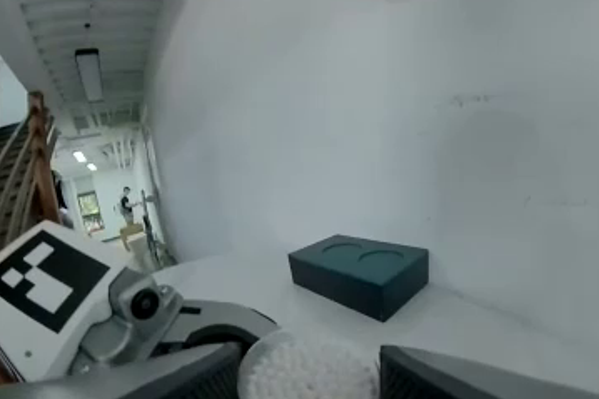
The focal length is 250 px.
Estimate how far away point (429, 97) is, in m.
0.357
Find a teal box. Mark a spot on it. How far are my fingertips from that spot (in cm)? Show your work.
Where the fingertips would meet: at (292, 338), depth ≈ 10.7 cm
Teal box: at (357, 271), depth ≈ 39.7 cm
Ahead = object depth - fingertip depth = 39.7 - 10.7 = 29.0 cm
Right of the fingertips ≈ 8.8 cm
Down from the fingertips ≈ 3.0 cm
Total distance = √(ahead² + right² + down²) = √(29.0² + 8.8² + 3.0²) = 30.5 cm
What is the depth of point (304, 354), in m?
0.098
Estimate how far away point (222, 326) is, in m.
0.144
